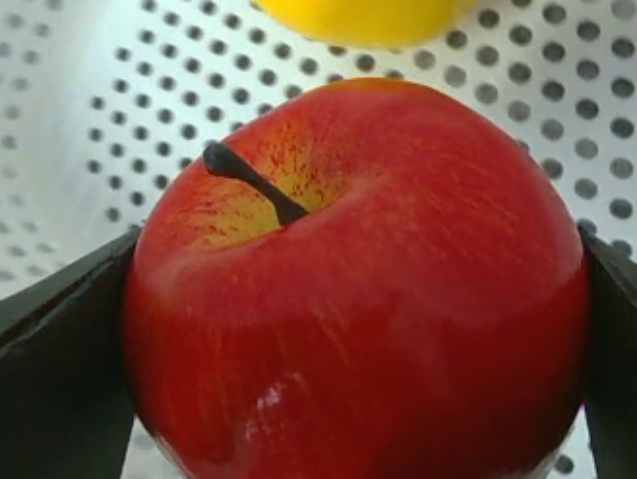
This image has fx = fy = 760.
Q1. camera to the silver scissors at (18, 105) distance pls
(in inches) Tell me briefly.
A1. This photo doesn't show any silver scissors.

Q2. Find a red apple. Give the pixel, then the depth in inches.
A2. (359, 319), 4.0 inches

